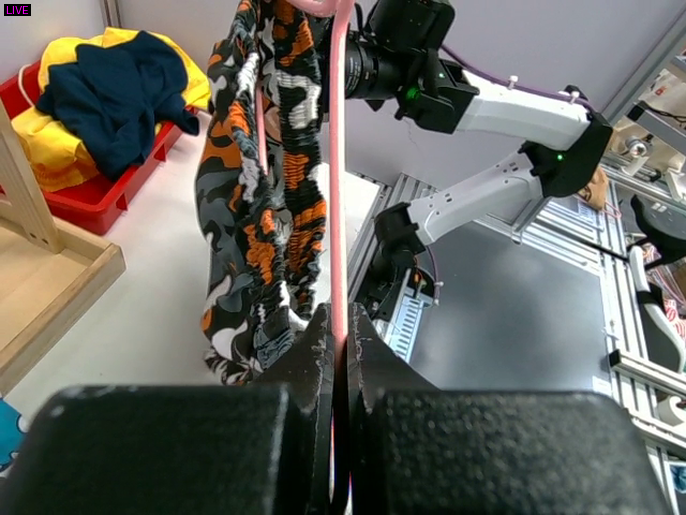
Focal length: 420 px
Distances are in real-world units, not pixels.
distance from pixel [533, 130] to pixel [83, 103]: 0.685 m
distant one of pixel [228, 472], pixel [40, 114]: pixel [40, 114]
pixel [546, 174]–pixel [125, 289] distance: 0.630 m
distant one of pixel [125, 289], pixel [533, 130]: pixel [125, 289]
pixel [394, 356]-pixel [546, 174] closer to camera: pixel [394, 356]
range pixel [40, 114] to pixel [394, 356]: 0.860 m
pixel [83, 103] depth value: 0.679 m
